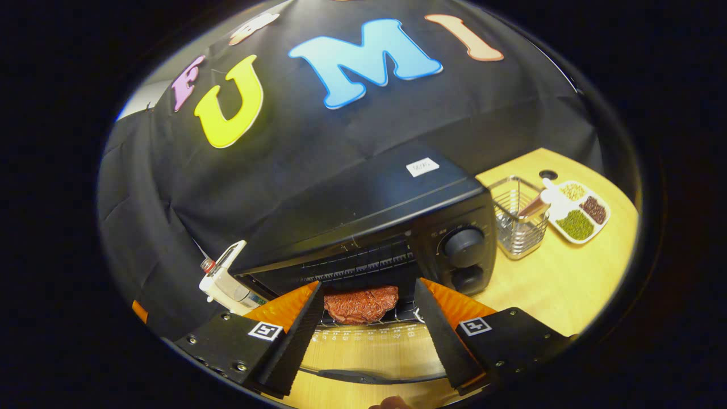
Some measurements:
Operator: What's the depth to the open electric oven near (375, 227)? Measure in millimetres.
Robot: 134 millimetres
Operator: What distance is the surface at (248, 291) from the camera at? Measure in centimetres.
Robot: 25.2 centimetres
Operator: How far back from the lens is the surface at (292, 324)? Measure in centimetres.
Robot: 7.5 centimetres
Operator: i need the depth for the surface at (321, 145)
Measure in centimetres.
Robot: 43.9 centimetres
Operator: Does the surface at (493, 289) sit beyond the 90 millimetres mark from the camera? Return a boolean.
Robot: true
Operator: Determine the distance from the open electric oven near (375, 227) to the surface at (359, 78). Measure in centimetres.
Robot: 43.7 centimetres
